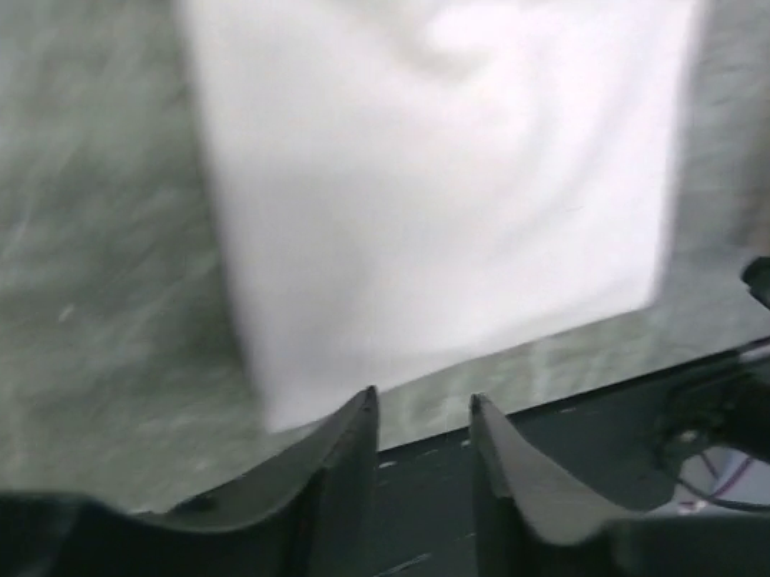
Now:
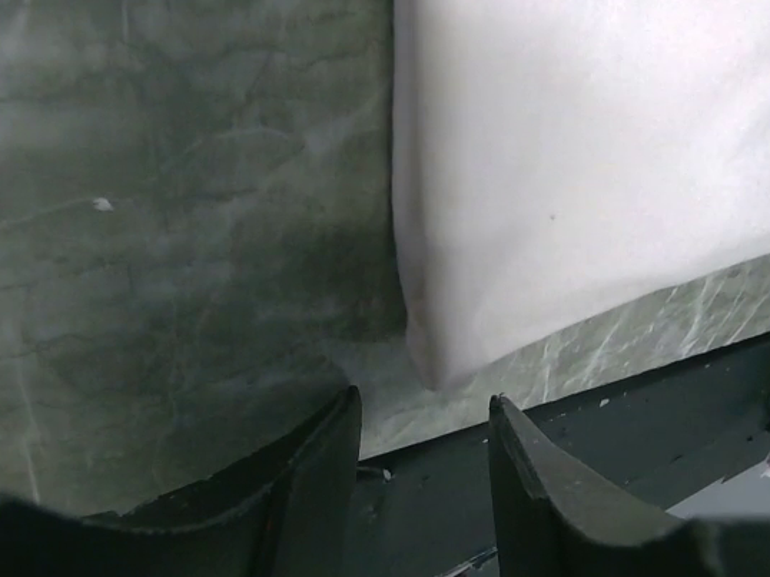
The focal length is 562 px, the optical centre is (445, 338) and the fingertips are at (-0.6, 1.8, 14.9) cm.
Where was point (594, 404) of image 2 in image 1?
[456, 445]
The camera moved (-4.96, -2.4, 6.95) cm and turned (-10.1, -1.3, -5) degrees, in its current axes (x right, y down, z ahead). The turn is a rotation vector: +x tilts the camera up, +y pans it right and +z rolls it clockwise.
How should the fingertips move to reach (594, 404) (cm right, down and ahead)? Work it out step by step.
Same point in image 1: (456, 445)
Lens distortion: small
Corrected for the turn = (456, 445) rotated by (10.1, 1.3, 5) degrees = (464, 346)
Shift in x = 464 - 594 = -130 px
Pixels from centre = 464 - 445 = 19 px
Depth = (focal length × move right - pixels from centre × move ahead) / shift = (562 × (-4.96) - 19 × 6.95) / (-130) = (-2787.52 - 132.05) / (-130) = -2919.57 / (-130) = 22.5 cm
Right of the camera = (x - centre x) × depth / focal length = (594 - 445) × 22.5 / 562 = 6.0 cm
Down from the camera = (y - centre y) × depth / focal length = (404 - 338) × 22.5 / 562 = 2.6 cm
From the fingertips = (right, down, depth) - fingertips = (6.0, 2.6, 22.5) - (-0.6, 1.8, 14.9) = (6.6, 0.8, 7.6) cm
Is that point where the fingertips would close? no
